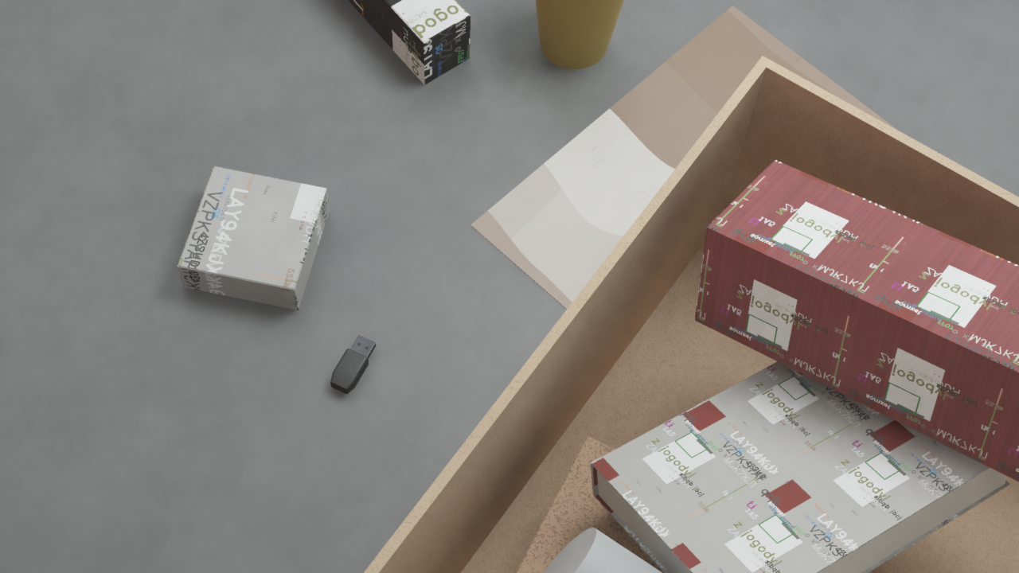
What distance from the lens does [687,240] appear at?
92.1 cm

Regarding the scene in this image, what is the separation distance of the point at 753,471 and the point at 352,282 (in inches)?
12.19

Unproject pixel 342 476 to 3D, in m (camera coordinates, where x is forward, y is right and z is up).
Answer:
(0.896, -0.098, -0.112)

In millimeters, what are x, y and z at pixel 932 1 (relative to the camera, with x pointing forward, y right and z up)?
(1087, 302, 203)

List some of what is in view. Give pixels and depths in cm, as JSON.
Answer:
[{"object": "book", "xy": [785, 482], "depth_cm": 75.7}]

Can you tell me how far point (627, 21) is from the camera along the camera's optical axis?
1.068 meters

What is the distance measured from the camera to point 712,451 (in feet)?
2.548

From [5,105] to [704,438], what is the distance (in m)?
0.531

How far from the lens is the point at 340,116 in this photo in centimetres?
102.0

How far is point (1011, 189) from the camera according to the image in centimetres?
101.2

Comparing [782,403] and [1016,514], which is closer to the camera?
[782,403]

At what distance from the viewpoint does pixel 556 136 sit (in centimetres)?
101.8

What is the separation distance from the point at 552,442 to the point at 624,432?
48 mm

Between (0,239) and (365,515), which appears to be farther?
(0,239)

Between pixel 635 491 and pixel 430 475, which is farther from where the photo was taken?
pixel 430 475

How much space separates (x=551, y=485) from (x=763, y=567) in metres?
0.199

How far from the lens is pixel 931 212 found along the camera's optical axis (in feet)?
2.783

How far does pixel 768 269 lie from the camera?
769mm
